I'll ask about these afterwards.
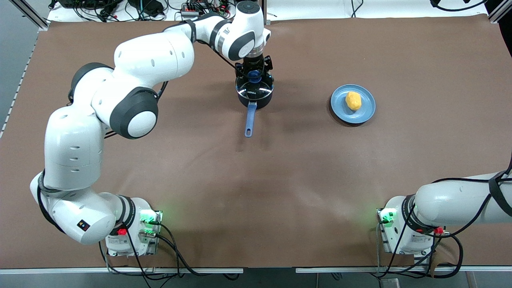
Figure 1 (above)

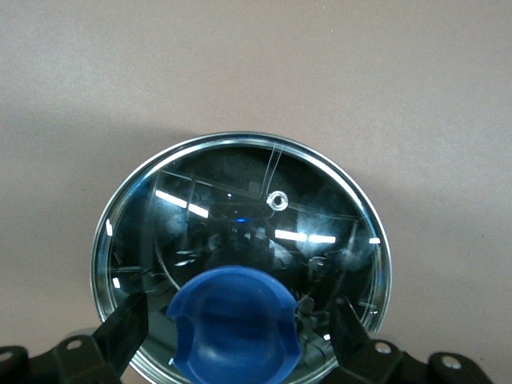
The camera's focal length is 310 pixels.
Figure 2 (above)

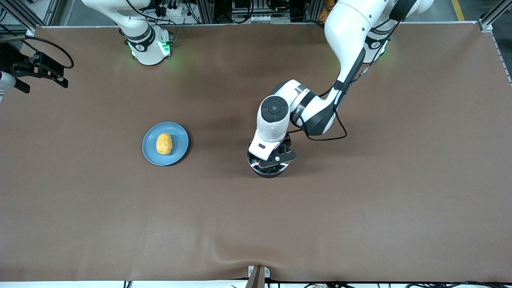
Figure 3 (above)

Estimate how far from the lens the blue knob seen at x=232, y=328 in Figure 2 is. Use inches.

~5.3 inches.

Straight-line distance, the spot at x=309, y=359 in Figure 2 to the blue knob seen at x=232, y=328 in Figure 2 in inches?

~3.3 inches.

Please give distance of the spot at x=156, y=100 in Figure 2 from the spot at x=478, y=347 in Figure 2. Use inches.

~13.9 inches.

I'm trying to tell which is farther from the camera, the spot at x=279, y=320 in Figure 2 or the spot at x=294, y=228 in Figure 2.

The spot at x=294, y=228 in Figure 2.

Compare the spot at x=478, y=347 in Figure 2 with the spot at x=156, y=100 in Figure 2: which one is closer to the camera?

The spot at x=156, y=100 in Figure 2.

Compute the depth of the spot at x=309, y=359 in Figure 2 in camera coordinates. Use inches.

~7.5 inches.

